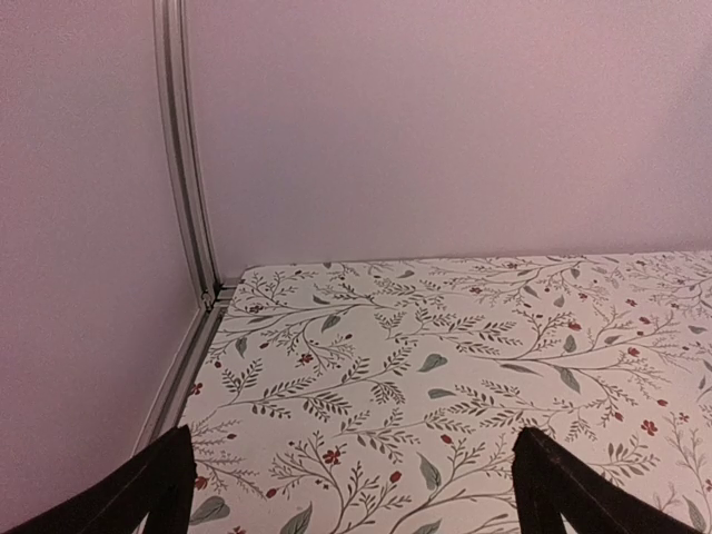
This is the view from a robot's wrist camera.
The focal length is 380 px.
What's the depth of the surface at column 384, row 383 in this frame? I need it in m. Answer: 0.32 m or so.
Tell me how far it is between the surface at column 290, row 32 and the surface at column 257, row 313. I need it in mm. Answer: My estimate is 329 mm.
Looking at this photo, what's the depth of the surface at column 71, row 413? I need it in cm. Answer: It's roughly 21 cm from the lens.
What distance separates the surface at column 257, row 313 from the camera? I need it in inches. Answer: Depth: 16 in.
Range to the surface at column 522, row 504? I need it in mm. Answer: Approximately 82 mm.
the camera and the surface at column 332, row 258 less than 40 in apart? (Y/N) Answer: Y
